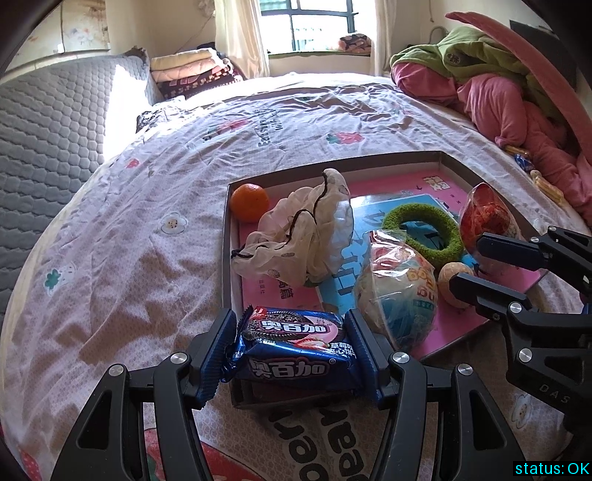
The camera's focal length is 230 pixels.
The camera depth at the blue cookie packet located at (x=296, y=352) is nine centimetres.
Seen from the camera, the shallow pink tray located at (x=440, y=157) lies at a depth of twenty-six centimetres.
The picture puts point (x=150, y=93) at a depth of ninety-nine centimetres.
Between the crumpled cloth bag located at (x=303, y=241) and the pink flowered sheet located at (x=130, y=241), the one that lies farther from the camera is the pink flowered sheet.
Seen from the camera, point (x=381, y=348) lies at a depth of eight centimetres.
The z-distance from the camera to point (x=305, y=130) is forty centimetres.
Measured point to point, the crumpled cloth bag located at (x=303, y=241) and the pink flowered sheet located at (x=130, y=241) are twenty-two centimetres apart.
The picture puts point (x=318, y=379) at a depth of nine centimetres.
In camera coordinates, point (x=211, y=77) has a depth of one hundred twenty-five centimetres.
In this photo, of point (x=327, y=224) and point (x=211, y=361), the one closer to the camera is point (x=211, y=361).
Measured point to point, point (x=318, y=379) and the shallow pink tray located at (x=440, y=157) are thirty-three centimetres apart.
